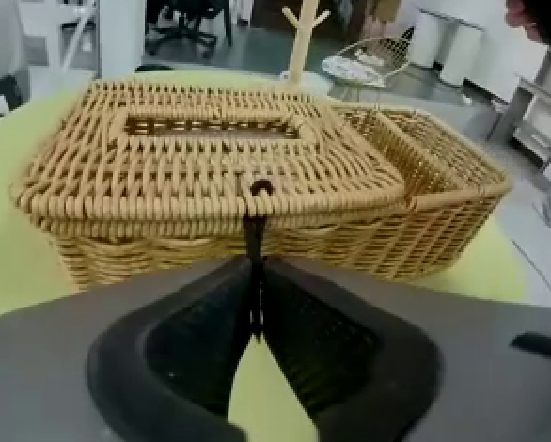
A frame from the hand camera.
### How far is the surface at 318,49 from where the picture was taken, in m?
2.441 m

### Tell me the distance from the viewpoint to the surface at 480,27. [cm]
245.1 cm

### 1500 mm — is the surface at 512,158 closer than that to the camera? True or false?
false

